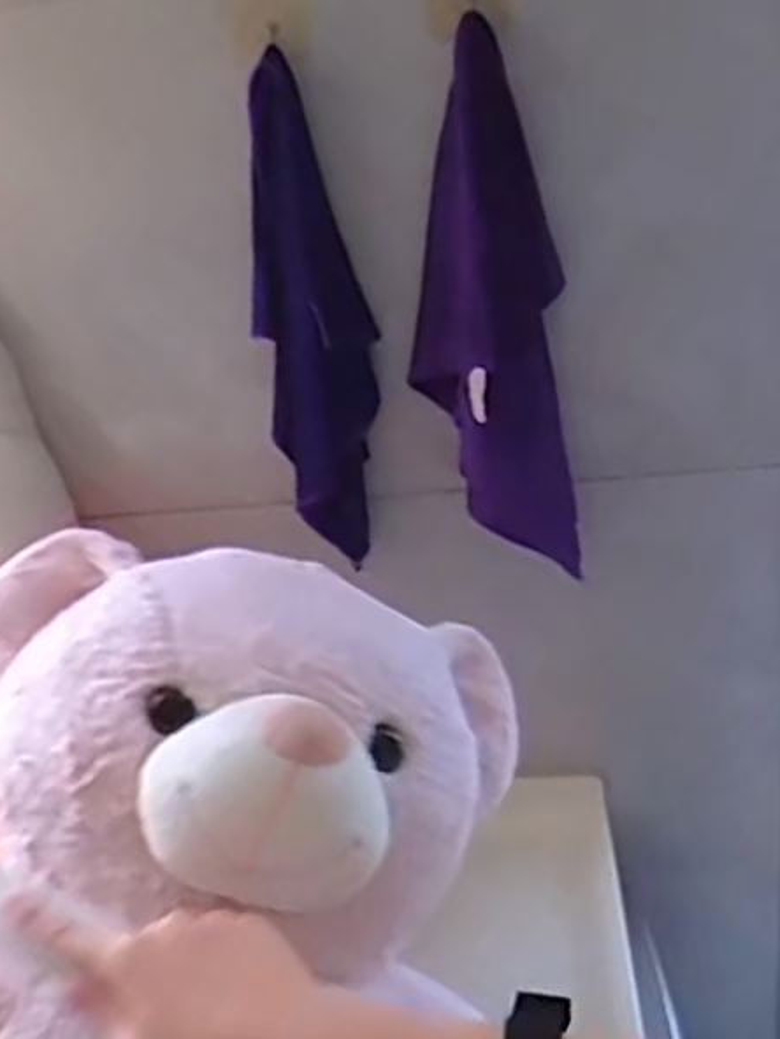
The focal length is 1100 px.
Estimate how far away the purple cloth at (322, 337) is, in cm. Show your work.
Endpoints: (257, 60), (361, 563)
Actual size ≈ 40.3 cm
Size in the image = √((361 − 257)² + (563 − 60)²) = 514 px
Depth = focal length × actual size / size in the image = 1100 × 40.3 / 514 = 86.2 cm
